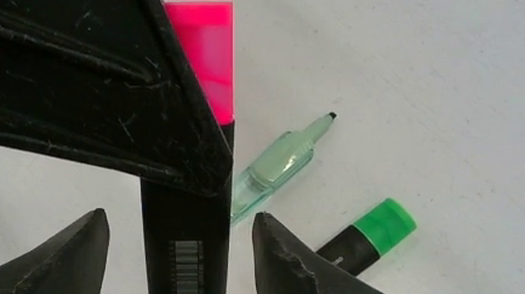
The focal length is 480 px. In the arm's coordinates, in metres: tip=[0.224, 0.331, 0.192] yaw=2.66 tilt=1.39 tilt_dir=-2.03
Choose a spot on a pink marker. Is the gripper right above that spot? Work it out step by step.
Pink marker: at (187, 225)
Spot straight below the gripper: (179, 224)
Error right in the image ≈ 0.005 m
Error up in the image ≈ -0.005 m
Image right, in the arm's axes = (cos(yaw), sin(yaw)) = (cos(2.66), sin(2.66)) = (-0.886, 0.463)
Image up, in the arm's axes = (-sin(yaw), cos(yaw)) = (-0.463, -0.886)
Move = error right × image right + error up × image up = 0.005 × (-0.886, 0.463) + (-0.005) × (-0.463, -0.886) = (-0.002, 0.007) m
Target = tip + move = (0.224, 0.331) + (-0.002, 0.007) = (0.222, 0.338) m
Distance to move = √((-0.002)² + 0.007²) = 0.007 m
Lined up (within 0.02 m)? 0.007 < 0.02, so yes
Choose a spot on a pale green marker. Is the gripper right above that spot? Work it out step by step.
Pale green marker: at (291, 151)
Spot straight below the gripper: (179, 224)
Error right in the image ≈ 0.051 m
Error up in the image ≈ 0.115 m
Image right, in the arm's axes = (cos(yaw), sin(yaw)) = (cos(2.66), sin(2.66)) = (-0.886, 0.463)
Image up, in the arm's axes = (-sin(yaw), cos(yaw)) = (-0.463, -0.886)
Move = error right × image right + error up × image up = 0.051 × (-0.886, 0.463) + 0.115 × (-0.463, -0.886) = (-0.098, -0.078) m
Target = tip + move = (0.224, 0.331) + (-0.098, -0.078) = (0.126, 0.253) m
Distance to move = √((-0.098)² + (-0.078)²) = 0.125 m
Lined up (within 0.02 m)? 0.125 ≥ 0.02, so no
